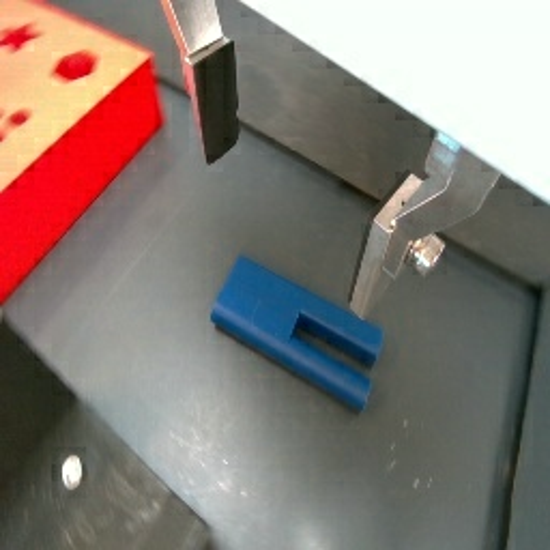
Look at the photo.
Input: What's the distance from my viewpoint to point 74,404? Use metres. Leave out the unit.
Output: 0.189
Input: What's the distance from my viewpoint to point 488,267? Use metres. Leave out the unit.
Output: 0.240
Input: What's the distance from my viewpoint to point 93,237? Use metres. Leave out the unit.
Output: 0.252
Input: What's the distance from my viewpoint to point 181,235? Use metres. Leave out the unit.
Output: 0.253
Input: What's the distance from my viewpoint to point 422,288? Use metres. Leave out the unit.
Output: 0.233
Input: What's the distance from my viewpoint to point 439,381? Use metres. Leave out the unit.
Output: 0.203
Input: Give me the depth of point 235,153. Use metres. Leave out the unit.
Output: 0.294
Input: In the actual world, point 422,288 is how far from point 488,267? Use metres. Leave out the unit.
Output: 0.054
